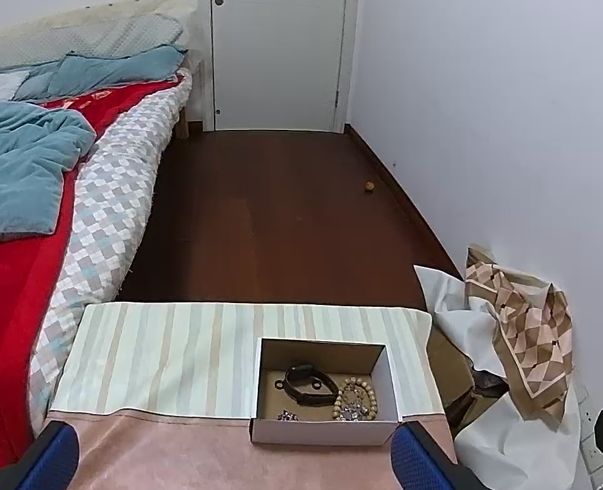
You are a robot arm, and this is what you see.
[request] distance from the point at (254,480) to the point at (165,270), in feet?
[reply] 3.4ft.
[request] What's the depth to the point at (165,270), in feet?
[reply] 4.4ft.
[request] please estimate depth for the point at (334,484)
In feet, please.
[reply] 1.3ft.
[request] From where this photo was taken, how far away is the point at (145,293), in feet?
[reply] 4.0ft.
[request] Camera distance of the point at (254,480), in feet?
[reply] 1.3ft.
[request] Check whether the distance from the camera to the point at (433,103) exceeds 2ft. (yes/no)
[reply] Yes.
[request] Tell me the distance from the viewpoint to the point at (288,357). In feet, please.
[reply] 1.7ft.
